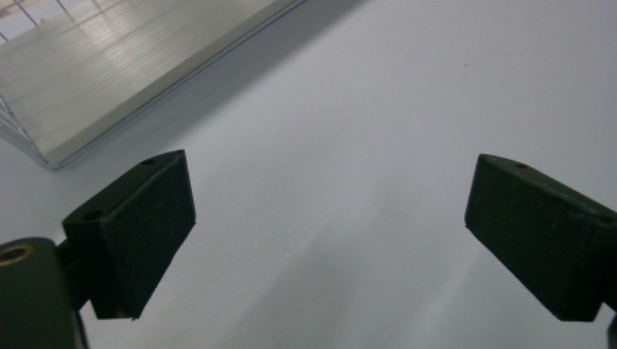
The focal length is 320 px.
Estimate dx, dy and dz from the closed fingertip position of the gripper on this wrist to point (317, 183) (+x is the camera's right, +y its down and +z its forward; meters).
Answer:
(-0.005, 0.003, 0.059)

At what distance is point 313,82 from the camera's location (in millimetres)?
214

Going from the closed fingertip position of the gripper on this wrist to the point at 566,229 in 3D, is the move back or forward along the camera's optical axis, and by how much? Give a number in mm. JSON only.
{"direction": "back", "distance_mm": 45}

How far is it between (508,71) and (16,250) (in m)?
0.247

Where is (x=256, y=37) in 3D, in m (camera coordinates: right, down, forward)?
(-0.041, -0.108, 0.247)

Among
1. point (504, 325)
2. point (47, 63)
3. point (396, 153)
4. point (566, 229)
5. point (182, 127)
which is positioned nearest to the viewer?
point (566, 229)

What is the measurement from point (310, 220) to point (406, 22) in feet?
0.578

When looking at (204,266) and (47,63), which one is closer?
(204,266)

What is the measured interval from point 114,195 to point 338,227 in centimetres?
10.5

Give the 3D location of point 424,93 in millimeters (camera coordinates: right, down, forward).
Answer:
(73, -51, 199)

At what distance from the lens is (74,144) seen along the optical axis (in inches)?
7.50

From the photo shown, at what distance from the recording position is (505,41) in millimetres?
217

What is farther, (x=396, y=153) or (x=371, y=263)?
(x=396, y=153)

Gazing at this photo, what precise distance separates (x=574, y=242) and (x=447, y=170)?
10.5 cm

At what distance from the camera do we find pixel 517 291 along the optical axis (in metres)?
0.132

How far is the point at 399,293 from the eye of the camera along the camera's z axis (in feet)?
0.448

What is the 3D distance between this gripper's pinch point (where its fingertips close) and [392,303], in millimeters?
63

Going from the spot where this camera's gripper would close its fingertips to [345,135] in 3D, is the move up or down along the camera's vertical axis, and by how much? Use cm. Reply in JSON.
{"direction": "up", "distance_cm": 2.5}

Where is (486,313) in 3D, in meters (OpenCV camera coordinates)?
(0.073, 0.057, 0.129)

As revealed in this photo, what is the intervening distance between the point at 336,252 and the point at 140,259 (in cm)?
9.4

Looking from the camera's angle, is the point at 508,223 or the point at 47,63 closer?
the point at 508,223

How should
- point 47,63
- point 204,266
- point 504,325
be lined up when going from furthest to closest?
point 47,63
point 204,266
point 504,325

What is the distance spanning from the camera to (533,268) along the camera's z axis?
0.248 feet

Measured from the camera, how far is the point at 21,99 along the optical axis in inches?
8.37

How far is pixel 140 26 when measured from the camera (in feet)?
0.805

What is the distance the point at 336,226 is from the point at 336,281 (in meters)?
0.027

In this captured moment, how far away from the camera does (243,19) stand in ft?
0.770
